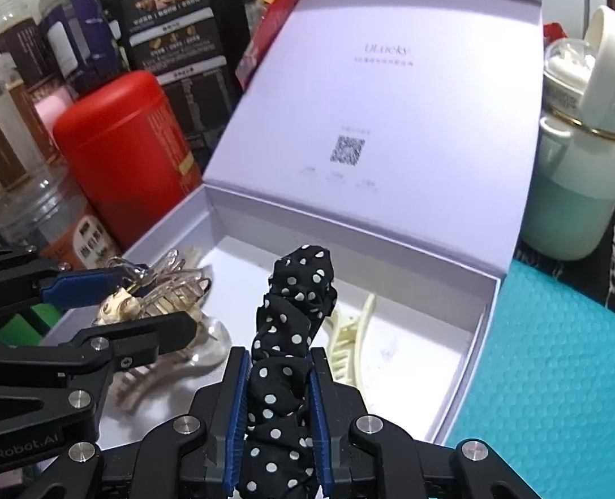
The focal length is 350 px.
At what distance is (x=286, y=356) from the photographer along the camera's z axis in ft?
0.34

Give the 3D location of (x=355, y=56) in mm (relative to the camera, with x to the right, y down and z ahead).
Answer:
(37, -142, 228)

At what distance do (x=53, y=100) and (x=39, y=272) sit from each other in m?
0.22

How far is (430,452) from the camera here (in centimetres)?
6.9

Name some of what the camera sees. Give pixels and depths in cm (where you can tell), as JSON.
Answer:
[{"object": "teal mat", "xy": [585, 388]}, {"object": "star clip", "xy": [127, 303], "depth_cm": 12.5}, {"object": "white bottle", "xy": [579, 173]}, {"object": "black polka-dot scrunchie", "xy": [291, 332], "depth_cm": 11.3}]

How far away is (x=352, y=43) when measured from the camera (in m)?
0.23

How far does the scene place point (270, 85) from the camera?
25.6 centimetres

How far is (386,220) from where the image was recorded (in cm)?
19.0

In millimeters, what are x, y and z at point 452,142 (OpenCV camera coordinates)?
(85, -62, 183)

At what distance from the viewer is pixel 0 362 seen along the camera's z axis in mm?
73

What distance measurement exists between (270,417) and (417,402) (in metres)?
0.12

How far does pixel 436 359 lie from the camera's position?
0.628ft

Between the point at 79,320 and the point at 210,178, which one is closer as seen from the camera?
the point at 79,320

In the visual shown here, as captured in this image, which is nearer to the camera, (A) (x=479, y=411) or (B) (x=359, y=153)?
(A) (x=479, y=411)

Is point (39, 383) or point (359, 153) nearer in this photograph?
point (39, 383)

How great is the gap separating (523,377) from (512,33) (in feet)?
0.74

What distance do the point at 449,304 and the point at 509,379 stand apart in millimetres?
61

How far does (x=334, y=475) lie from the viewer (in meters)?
0.06
